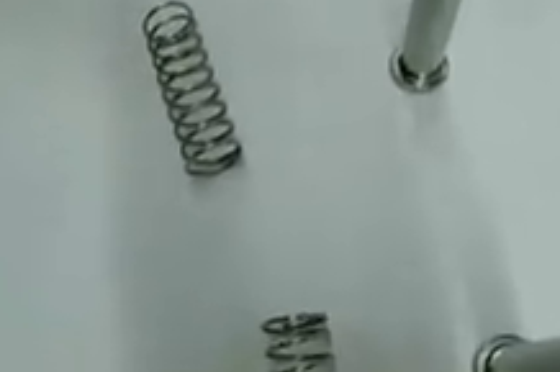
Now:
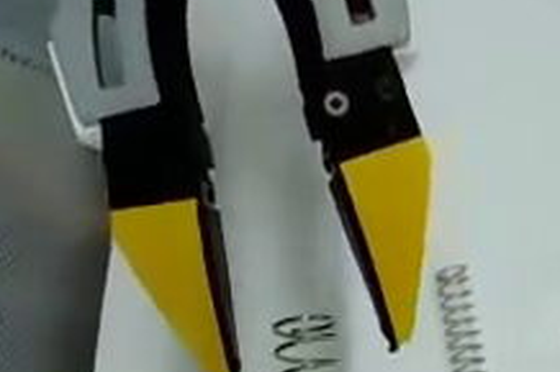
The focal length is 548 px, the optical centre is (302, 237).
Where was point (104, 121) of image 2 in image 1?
moved
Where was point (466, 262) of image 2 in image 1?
[201, 12]
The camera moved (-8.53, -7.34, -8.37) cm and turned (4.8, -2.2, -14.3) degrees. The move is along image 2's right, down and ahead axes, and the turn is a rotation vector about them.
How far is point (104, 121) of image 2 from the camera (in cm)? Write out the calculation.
In image 1: it moved, so can't triangulate
Depth by eye ≈ 12.2 cm
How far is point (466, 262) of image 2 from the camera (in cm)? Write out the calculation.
In image 1: (201, 12)
Lens distortion: too large to triangulate
Depth by eye ≈ 24.8 cm
